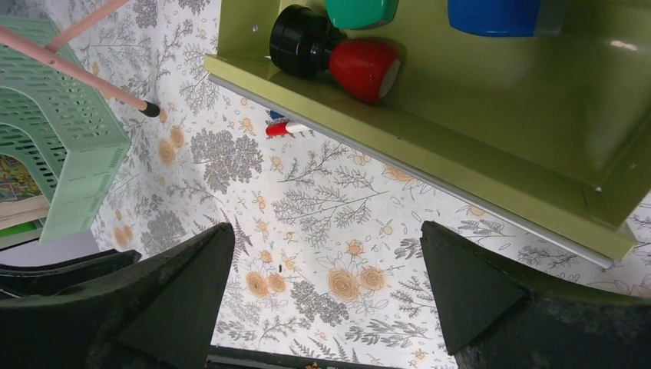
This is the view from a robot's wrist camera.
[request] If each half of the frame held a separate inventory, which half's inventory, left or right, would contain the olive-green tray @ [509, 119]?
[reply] right
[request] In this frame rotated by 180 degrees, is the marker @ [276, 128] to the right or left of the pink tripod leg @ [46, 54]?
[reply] left
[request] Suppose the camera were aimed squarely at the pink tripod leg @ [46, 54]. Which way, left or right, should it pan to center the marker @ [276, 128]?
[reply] right
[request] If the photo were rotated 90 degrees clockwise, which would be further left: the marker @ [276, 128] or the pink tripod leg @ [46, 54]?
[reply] the marker
